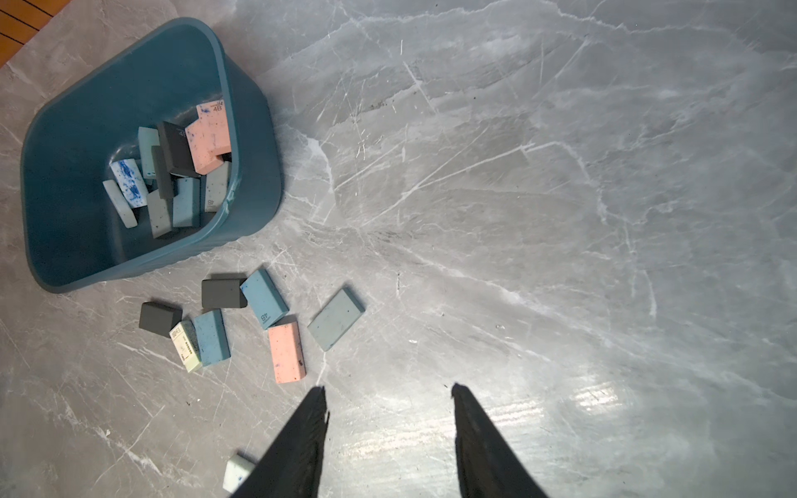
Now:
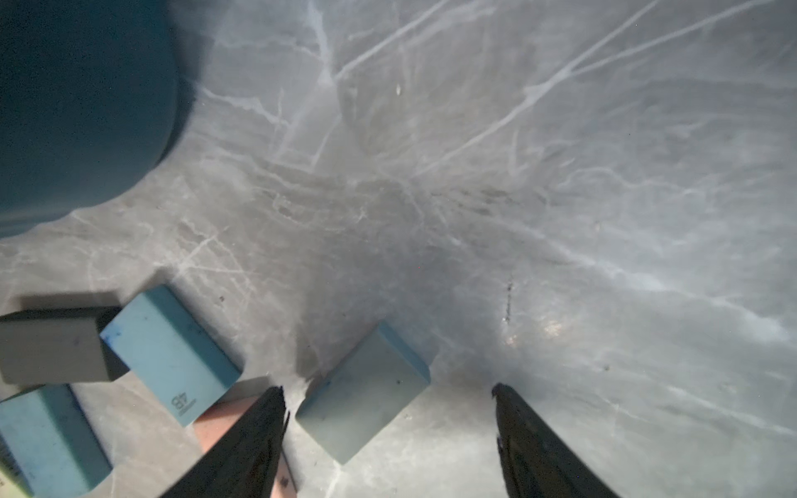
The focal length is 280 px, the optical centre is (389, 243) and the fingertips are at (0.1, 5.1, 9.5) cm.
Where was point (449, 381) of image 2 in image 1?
[374, 318]
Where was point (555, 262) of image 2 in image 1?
[417, 263]
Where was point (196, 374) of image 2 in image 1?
[272, 305]
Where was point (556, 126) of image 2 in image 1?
[414, 207]
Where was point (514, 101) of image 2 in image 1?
[398, 197]
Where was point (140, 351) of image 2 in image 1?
[253, 294]
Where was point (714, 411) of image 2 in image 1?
[495, 340]
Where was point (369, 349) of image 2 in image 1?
[338, 296]
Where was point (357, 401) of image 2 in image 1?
[331, 319]
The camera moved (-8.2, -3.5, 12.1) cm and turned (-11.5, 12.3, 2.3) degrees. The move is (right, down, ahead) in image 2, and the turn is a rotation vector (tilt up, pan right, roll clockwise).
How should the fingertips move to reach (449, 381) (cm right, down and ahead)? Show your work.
Same point in image 1: (374, 318)
Lens distortion: small
Without the rotation = (374, 318) rotated by (11.5, -12.3, -2.3) degrees = (315, 263)
Parallax in x = 315 - 449 = -134 px
Pixels from centre = 315 - 389 = -74 px
Depth = (focal length * move right - pixels from centre * move ahead) / parallax = (280 * (-8.2) - (-74) * 12.1) / (-134) = (-2296 - (-895.4)) / (-134) = -1400.6 / (-134) = 10.5 cm
Right of the camera ~ 2.2 cm
Down from the camera ~ 4.8 cm
From the fingertips = (right, down, depth) - fingertips = (2.2, 4.8, 10.5) - (0.1, 5.1, 9.5) = (2.1, -0.3, 1.0) cm
Between the fingers? maybe
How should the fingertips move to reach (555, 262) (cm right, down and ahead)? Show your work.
Same point in image 1: (417, 263)
Lens distortion: small
Without the rotation = (417, 263) rotated by (11.5, -12.3, -2.3) degrees = (356, 206)
Parallax in x = 356 - 555 = -199 px
Pixels from centre = 356 - 389 = -33 px
Depth = (focal length * move right - pixels from centre * move ahead) / parallax = (280 * (-8.2) - (-33) * 12.1) / (-199) = (-2296 - (-399.3)) / (-199) = -1896.7 / (-199) = 9.5 cm
Right of the camera = (x - centre x) * depth / focal length = (555 - 389) * 9.5 / 280 = 5.6 cm
Down from the camera = (y - centre y) * depth / focal length = (262 - 243) * 9.5 / 280 = 0.6 cm
From the fingertips = (right, down, depth) - fingertips = (5.6, 0.6, 9.5) - (0.1, 5.1, 9.5) = (5.5, -4.5, 0.0) cm
Between the fingers? no
